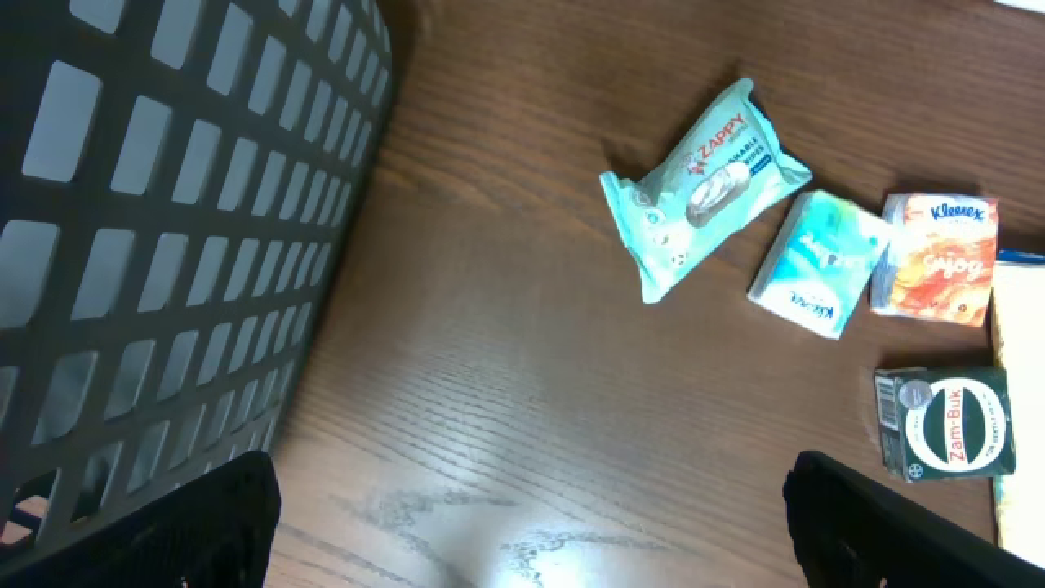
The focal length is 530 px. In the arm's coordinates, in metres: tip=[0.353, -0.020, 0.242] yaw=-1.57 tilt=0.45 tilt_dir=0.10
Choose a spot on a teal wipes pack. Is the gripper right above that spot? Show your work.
Teal wipes pack: at (727, 173)
Spot straight below the gripper: (543, 343)
Gap right in the image ≈ 0.102 m
Gap up in the image ≈ 0.101 m
Image right, in the arm's axes = (cos(yaw), sin(yaw)) = (cos(-1.57), sin(-1.57)) = (0.001, -1.000)
Image up, in the arm's axes = (-sin(yaw), cos(yaw)) = (1.000, 0.001)
Move = gap right × image right + gap up × image up = 0.102 × (0.001, -1.000) + 0.101 × (1.000, 0.001) = (0.101, -0.102) m
Target = tip + move = (0.353, -0.020) + (0.101, -0.102) = (0.454, -0.122) m
Distance to move = √(0.101² + (-0.102)²) = 0.144 m
Lined up (within 0.02 m)? 0.144 ≥ 0.02, so no
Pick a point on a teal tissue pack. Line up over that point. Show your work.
Teal tissue pack: at (833, 239)
Spot straight below the gripper: (543, 343)
Gap right in the image ≈ 0.165 m
Gap up in the image ≈ 0.065 m
Image right, in the arm's axes = (cos(yaw), sin(yaw)) = (cos(-1.57), sin(-1.57)) = (0.001, -1.000)
Image up, in the arm's axes = (-sin(yaw), cos(yaw)) = (1.000, 0.001)
Move = gap right × image right + gap up × image up = 0.165 × (0.001, -1.000) + 0.065 × (1.000, 0.001) = (0.065, -0.165) m
Target = tip + move = (0.353, -0.020) + (0.065, -0.165) = (0.418, -0.185) m
Distance to move = √(0.065² + (-0.165)²) = 0.177 m
Lined up before moving (within 0.02 m)? 0.177 ≥ 0.02, so no
